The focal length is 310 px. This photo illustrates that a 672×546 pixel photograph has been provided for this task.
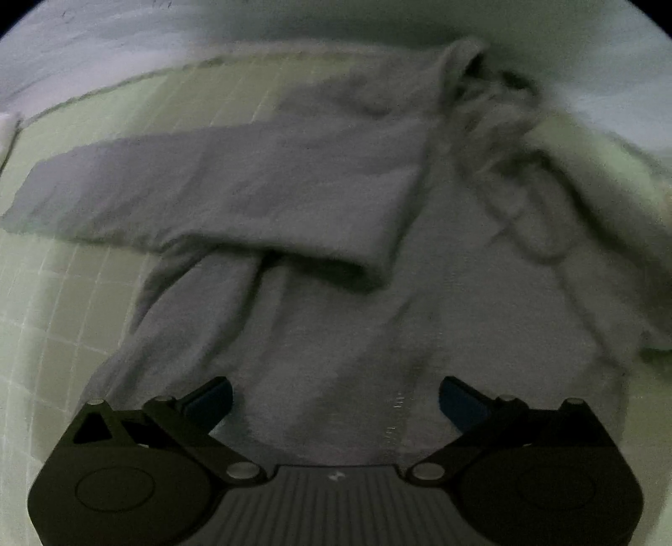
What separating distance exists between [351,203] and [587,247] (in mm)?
232

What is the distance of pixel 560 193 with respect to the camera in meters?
0.24

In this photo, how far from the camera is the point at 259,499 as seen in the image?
4.8cm

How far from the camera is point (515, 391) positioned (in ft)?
0.57

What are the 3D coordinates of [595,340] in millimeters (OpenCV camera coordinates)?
(214, 38, 188)

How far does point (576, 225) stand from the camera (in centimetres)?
22.9

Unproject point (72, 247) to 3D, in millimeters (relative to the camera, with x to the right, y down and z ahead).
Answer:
(-217, -39, 185)

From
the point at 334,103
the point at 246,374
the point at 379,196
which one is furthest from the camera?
the point at 334,103

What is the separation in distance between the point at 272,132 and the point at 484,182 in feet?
0.62

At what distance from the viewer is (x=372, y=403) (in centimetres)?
16.5

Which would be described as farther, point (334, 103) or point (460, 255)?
point (334, 103)

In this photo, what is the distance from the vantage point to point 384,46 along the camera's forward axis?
1.064ft

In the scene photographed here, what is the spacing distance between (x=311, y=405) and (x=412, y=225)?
0.451 ft

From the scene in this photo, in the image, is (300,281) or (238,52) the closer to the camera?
(300,281)

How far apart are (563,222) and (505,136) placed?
0.10 metres

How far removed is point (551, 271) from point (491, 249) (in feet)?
0.20

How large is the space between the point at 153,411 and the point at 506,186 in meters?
0.29

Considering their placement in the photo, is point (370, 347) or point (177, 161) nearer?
point (370, 347)

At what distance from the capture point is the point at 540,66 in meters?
0.29

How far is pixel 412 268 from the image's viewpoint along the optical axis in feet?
0.66

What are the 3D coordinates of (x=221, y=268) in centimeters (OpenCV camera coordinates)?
(-7.2, -1.6, 18.6)

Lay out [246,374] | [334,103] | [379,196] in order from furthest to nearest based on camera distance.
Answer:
[334,103], [379,196], [246,374]

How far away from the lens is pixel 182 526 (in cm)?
3.7
